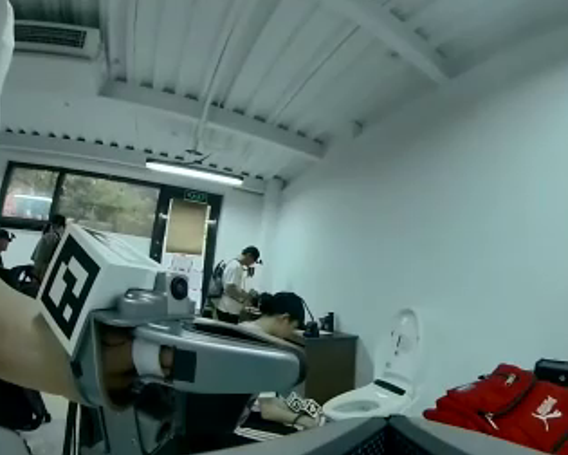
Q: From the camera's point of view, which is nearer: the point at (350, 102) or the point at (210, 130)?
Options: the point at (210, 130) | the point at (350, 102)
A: the point at (350, 102)
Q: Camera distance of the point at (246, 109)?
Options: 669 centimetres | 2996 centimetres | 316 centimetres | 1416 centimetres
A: 316 centimetres
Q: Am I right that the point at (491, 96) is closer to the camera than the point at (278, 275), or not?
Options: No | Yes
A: Yes
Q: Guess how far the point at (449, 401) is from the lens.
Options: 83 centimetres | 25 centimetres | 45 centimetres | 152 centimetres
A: 45 centimetres
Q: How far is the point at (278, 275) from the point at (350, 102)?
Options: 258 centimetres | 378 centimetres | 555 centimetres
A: 258 centimetres
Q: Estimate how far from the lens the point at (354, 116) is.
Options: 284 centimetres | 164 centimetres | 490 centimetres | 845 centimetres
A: 284 centimetres
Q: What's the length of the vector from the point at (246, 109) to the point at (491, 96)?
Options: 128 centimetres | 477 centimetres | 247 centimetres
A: 247 centimetres
